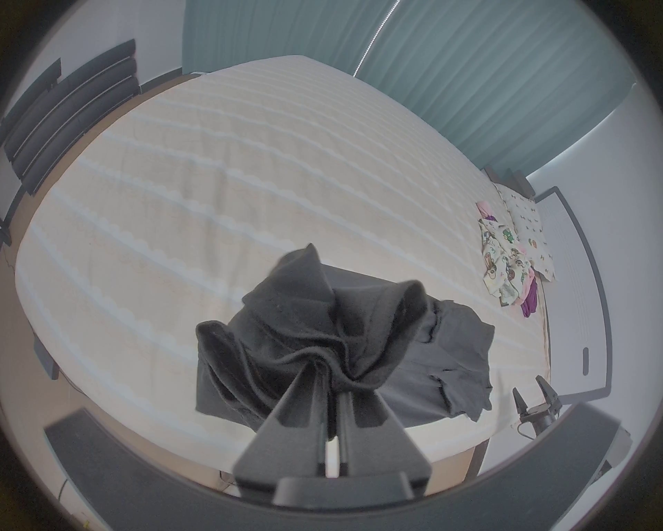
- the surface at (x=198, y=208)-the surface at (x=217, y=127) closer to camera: The surface at (x=198, y=208)
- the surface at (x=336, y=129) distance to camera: 36.5 centimeters
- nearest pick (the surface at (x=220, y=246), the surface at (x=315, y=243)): The surface at (x=220, y=246)
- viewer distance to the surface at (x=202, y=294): 16.4 centimeters
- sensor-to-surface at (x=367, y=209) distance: 29.8 centimeters
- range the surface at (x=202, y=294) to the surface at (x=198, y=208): 11.1 centimeters
